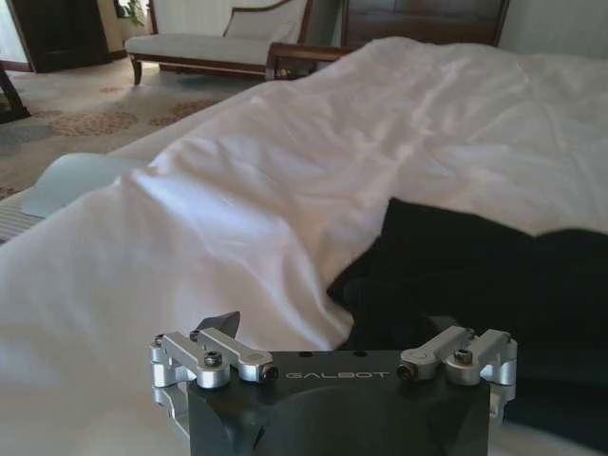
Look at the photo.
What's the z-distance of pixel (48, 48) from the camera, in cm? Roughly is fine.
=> About 368 cm.
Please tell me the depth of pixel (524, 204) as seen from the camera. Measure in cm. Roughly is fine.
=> About 36 cm.
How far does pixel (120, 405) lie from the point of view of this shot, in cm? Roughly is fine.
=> About 18 cm.
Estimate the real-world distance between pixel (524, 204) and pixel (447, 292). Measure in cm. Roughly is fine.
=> About 17 cm.
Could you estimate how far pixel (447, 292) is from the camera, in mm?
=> About 252 mm.
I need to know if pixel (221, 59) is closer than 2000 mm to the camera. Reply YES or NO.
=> NO.
